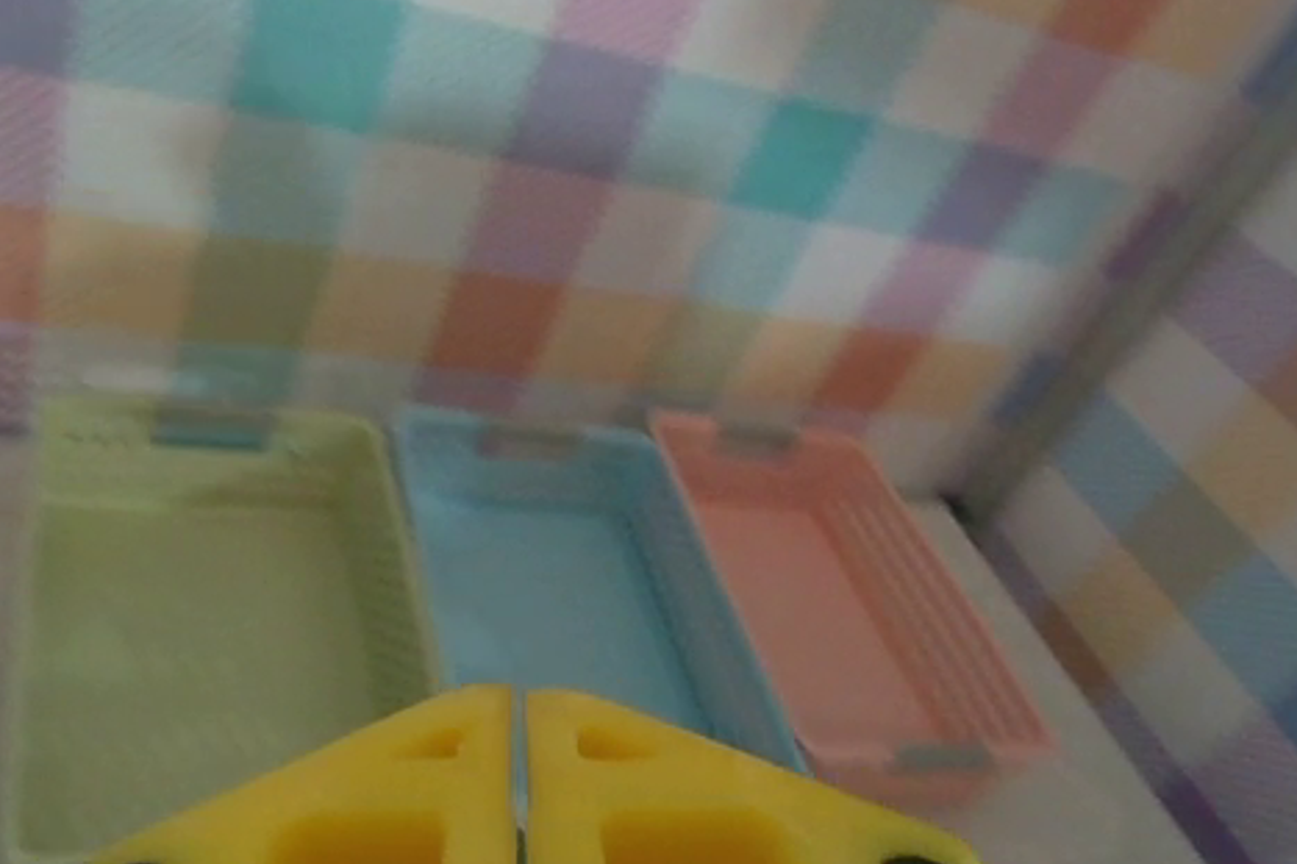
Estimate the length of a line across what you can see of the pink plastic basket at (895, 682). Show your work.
Real size: about 30.0 cm
Edges: (737, 431), (960, 799)
Size in the image = sqrt((960 - 737)^2 + (799 - 431)^2) = 430 px
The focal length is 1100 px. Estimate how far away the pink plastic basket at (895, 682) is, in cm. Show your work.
Depth = focal length * real size / size in the image = 1100 * 30.0 / 430 = 76.7 cm
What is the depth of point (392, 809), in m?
0.071
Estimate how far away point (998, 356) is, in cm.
97.0
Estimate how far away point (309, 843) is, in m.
0.071
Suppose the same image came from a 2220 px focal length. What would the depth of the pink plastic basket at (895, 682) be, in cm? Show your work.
Depth = focal length * real size / size in the image = 2220 * 30.0 / 430 = 154.9 cm
